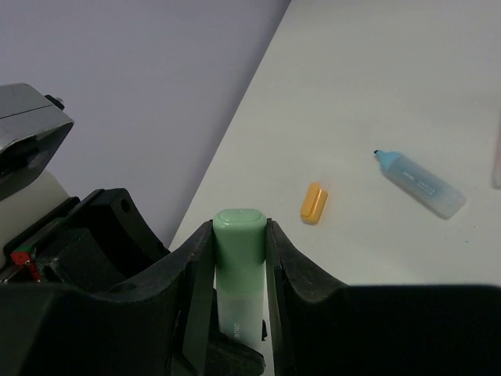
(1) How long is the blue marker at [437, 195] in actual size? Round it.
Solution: 10 cm
